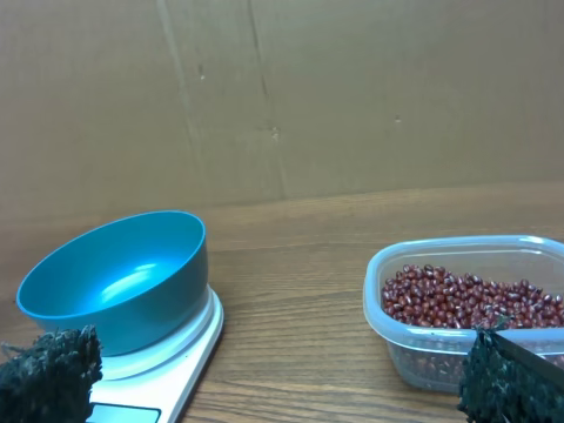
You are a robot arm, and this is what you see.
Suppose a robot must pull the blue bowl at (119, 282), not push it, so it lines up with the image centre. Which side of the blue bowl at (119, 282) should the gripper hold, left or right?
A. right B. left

A

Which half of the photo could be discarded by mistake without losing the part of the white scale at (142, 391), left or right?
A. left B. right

B

